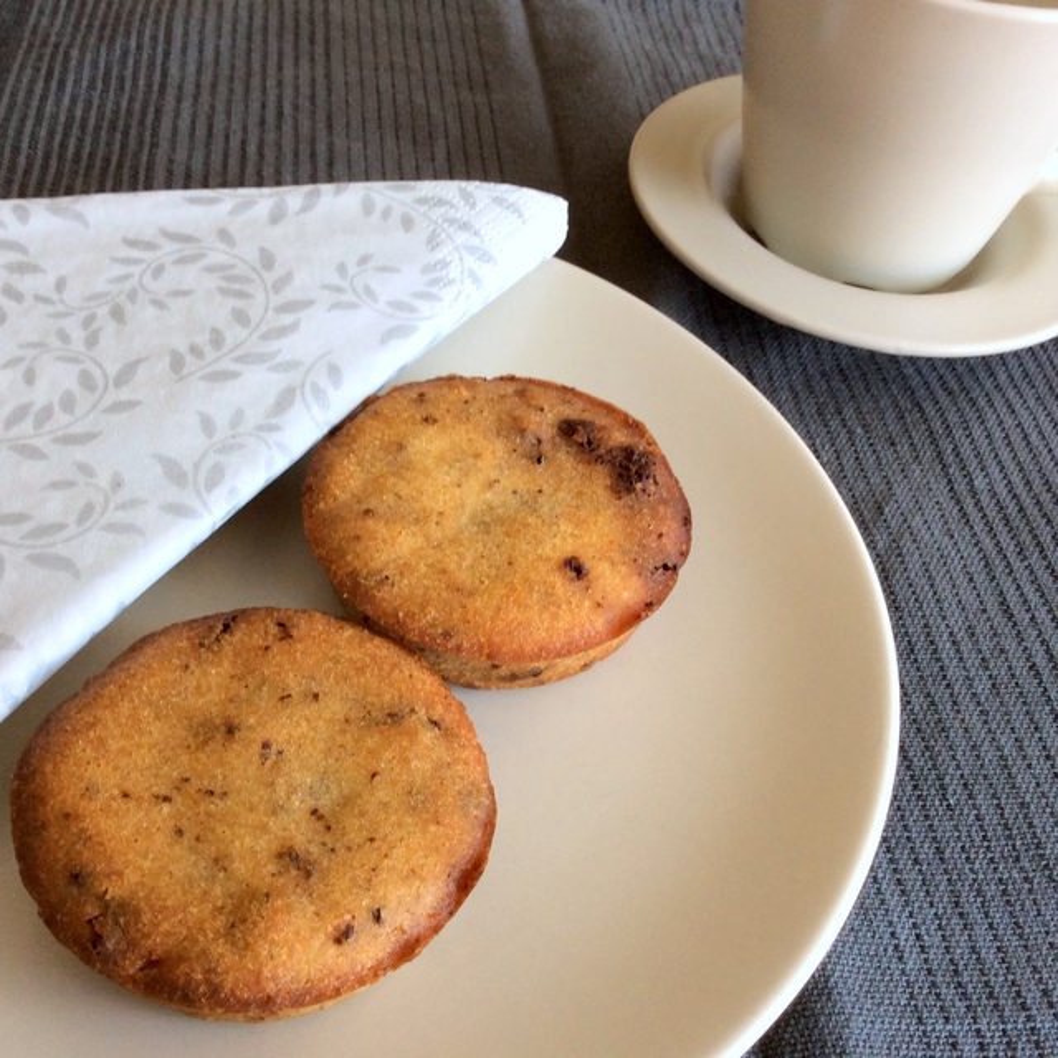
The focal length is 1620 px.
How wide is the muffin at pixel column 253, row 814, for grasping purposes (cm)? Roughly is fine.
around 8 cm

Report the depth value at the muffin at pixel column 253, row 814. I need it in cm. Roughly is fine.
around 25 cm

